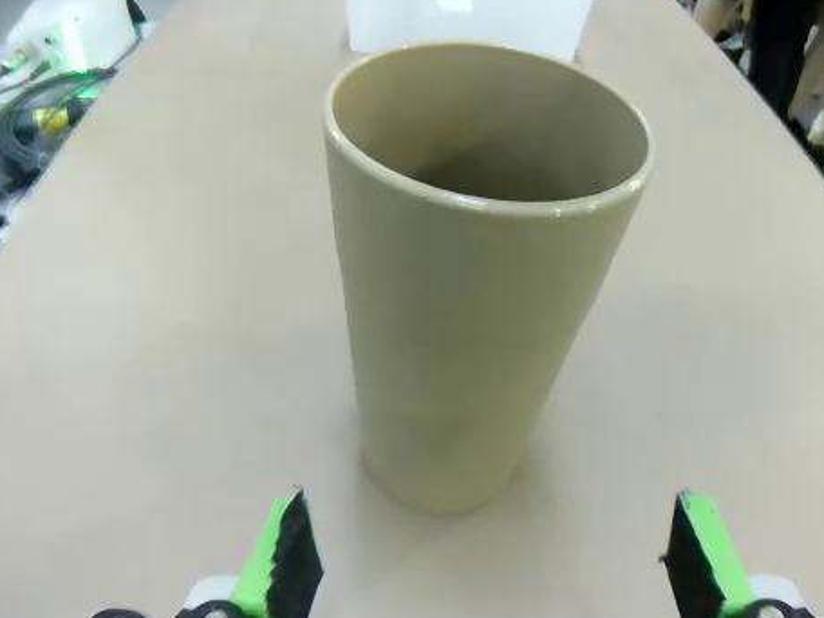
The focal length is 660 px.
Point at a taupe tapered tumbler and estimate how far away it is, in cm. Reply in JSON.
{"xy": [483, 279], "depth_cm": 14.9}
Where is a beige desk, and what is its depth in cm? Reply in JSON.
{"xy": [147, 279], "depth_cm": 31.4}
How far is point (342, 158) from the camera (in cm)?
14.3
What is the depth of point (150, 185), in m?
0.37
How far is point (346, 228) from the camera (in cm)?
16.0
